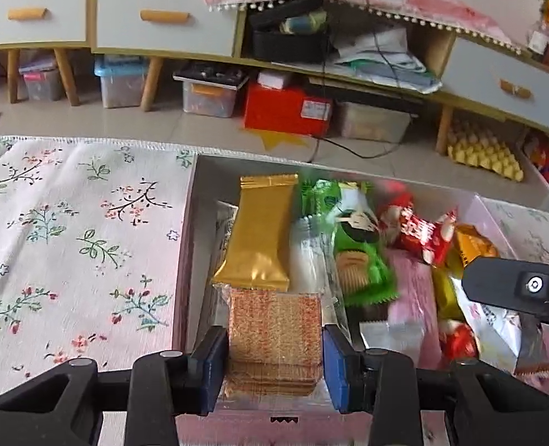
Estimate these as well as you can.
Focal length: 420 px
<question>Of the pink box at (183, 273) and the long low cabinet at (165, 16), which sits deeper in the scene?
(a) the long low cabinet
(b) the pink box</question>
<answer>a</answer>
<question>In this picture, how far from the camera is the spot at pixel (48, 310)?
(a) 22.5 cm
(b) 42.0 cm</question>
<answer>a</answer>
<question>Find the depth of the spot at pixel (351, 52).
(a) 177.1 cm
(b) 98.0 cm
(c) 30.0 cm
(d) 54.2 cm</question>
<answer>b</answer>
